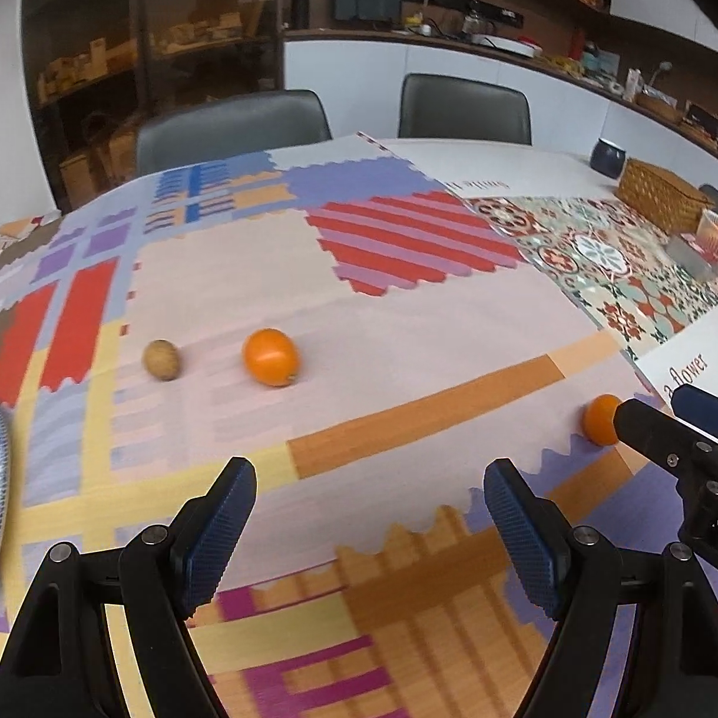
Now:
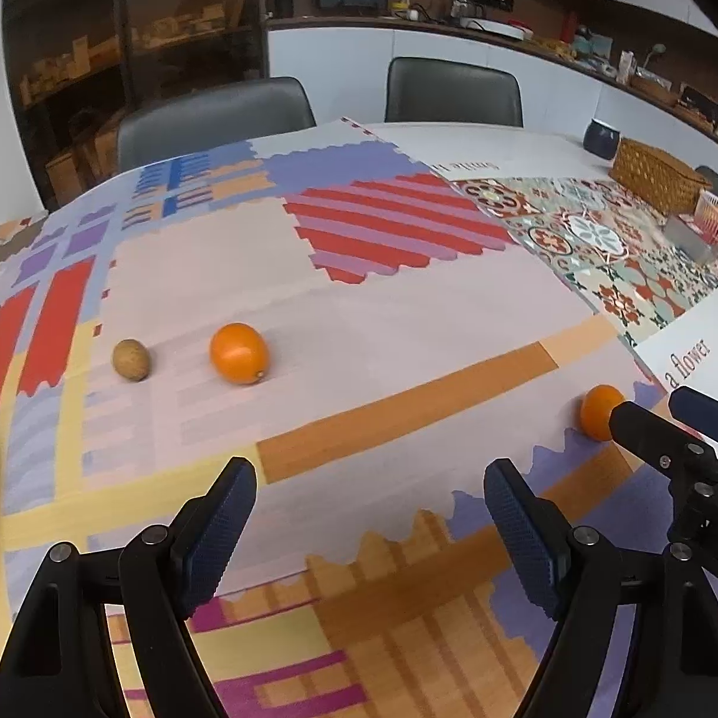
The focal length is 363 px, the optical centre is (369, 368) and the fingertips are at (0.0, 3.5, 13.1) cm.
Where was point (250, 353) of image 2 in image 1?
[283, 357]
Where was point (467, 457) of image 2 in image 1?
[482, 458]
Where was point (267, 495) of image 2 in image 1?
[297, 490]
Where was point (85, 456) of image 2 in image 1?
[113, 451]
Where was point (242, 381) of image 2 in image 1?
[274, 384]
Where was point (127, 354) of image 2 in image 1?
[159, 354]
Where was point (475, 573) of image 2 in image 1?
[490, 564]
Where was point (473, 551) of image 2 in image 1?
[488, 543]
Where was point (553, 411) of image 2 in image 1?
[560, 417]
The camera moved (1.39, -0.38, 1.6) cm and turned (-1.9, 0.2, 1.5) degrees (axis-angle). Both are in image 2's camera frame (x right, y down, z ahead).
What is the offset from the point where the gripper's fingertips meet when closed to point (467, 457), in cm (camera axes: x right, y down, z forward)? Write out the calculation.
Same point in image 1: (482, 458)
Lens distortion: too large to triangulate
Depth: about 18.1 cm
Right of the camera: about 5.1 cm
Down from the camera: about 4.6 cm
Offset = (right, down, depth) - fingertips = (5.1, 4.6, 18.1) - (0.0, 3.5, 13.1) = (5.1, 1.1, 5.0) cm
If I closed now, would that point be between the fingertips? no
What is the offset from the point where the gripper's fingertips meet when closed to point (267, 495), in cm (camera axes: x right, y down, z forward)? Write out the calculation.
Same point in image 1: (297, 490)
Lens distortion: too large to triangulate
Depth: about 16.4 cm
Right of the camera: about -5.0 cm
Down from the camera: about 6.2 cm
Offset = (right, down, depth) - fingertips = (-5.0, 6.2, 16.4) - (0.0, 3.5, 13.1) = (-5.0, 2.7, 3.3) cm
If I closed now, would that point be between the fingertips? no
